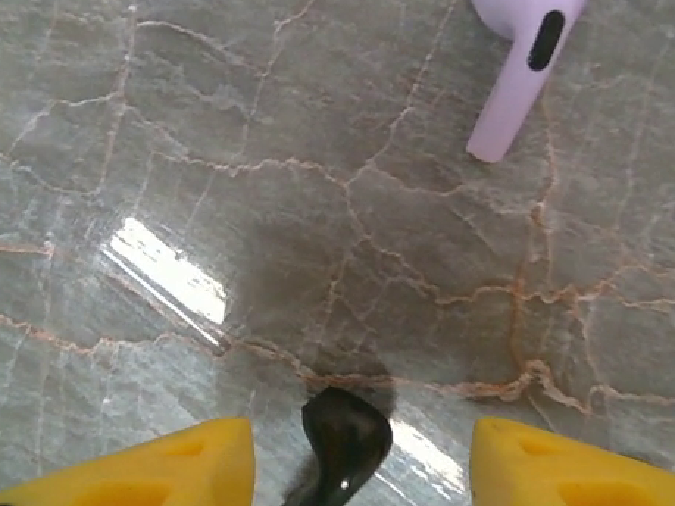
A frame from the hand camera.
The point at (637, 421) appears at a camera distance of 10.0 cm.
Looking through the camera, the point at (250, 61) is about 9.1 cm away.
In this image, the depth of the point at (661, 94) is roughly 8.4 cm.
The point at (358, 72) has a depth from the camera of 9.0 cm.
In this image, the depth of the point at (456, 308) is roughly 9.8 cm.
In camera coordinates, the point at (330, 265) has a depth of 9.9 cm.
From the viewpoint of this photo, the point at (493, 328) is 9.9 cm away.
